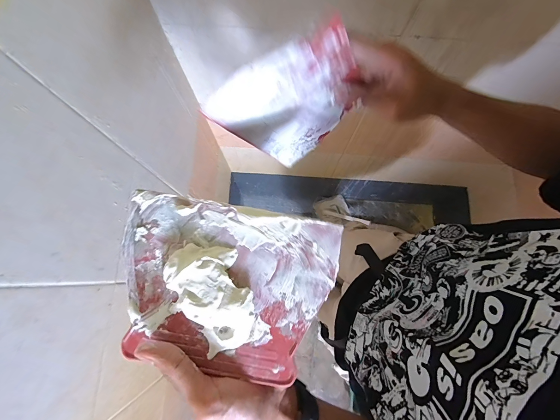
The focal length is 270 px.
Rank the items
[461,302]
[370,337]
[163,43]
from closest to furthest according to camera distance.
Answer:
[461,302]
[370,337]
[163,43]

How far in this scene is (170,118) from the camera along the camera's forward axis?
22.66 inches

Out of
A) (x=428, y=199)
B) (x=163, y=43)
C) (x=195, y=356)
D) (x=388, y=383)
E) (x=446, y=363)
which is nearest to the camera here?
(x=195, y=356)

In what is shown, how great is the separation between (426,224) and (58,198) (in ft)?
5.303

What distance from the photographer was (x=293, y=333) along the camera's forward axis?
0.706 feet

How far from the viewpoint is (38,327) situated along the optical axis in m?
0.282

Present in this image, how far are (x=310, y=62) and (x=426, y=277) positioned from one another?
0.296m

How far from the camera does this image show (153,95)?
502 millimetres

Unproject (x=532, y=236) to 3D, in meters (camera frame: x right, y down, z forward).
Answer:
(0.243, 0.026, 0.263)

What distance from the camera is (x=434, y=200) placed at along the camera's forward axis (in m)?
1.447

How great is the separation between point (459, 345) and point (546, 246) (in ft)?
0.376

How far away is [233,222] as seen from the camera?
224mm

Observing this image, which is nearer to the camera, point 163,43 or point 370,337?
point 370,337

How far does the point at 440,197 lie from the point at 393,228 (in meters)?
0.281

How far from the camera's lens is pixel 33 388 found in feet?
0.917

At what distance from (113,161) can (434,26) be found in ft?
1.938

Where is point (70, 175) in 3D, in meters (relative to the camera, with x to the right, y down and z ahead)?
(-0.242, -0.040, 0.316)

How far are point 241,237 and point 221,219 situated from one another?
0.022 meters

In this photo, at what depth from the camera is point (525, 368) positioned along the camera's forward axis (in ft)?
0.621

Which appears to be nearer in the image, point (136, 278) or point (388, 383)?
point (136, 278)

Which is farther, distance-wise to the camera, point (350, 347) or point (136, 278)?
point (350, 347)

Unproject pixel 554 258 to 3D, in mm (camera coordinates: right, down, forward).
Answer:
(221, 39, 220)

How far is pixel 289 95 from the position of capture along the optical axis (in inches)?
10.27
